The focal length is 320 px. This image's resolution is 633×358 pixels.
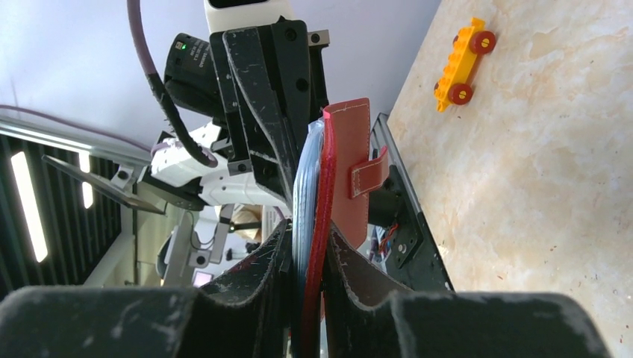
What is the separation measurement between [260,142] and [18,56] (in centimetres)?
82.0

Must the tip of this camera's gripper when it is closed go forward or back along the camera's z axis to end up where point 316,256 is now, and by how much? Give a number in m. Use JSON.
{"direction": "back", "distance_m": 0.052}

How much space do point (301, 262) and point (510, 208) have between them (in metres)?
0.279

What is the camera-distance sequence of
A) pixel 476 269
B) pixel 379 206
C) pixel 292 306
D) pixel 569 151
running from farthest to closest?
pixel 379 206
pixel 476 269
pixel 569 151
pixel 292 306

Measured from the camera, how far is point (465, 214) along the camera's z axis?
369 mm

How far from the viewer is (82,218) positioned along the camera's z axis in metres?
3.441

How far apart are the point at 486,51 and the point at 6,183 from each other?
3297 mm

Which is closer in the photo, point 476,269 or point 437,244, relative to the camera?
point 476,269

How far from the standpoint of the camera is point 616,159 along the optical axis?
0.221m

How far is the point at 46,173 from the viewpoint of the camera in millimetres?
2795

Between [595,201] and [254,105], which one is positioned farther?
[595,201]

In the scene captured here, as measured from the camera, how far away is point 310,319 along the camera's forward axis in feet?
0.315

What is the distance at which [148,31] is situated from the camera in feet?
2.166

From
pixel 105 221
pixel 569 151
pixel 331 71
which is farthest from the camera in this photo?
pixel 105 221

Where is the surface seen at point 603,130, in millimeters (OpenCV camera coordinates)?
(211, -37, 234)

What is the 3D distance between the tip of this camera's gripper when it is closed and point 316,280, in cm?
5.3

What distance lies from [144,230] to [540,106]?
15.522 feet

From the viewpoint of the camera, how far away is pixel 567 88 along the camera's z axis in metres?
0.273

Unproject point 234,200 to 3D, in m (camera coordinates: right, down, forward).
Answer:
(-0.139, 0.032, 0.544)

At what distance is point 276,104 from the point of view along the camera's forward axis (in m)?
0.187

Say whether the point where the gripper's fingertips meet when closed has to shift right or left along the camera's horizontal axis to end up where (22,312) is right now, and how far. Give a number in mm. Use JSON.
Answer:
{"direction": "left", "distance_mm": 26}

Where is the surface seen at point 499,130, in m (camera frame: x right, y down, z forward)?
(0.197, -0.055, 0.347)

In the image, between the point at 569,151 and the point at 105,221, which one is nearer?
the point at 569,151

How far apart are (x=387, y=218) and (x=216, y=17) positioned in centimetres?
39.6

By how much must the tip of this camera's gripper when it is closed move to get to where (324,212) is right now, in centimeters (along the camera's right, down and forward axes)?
(0.6, -1.1, -5.3)

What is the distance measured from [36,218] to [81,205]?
2.090 feet

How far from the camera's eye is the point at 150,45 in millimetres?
678
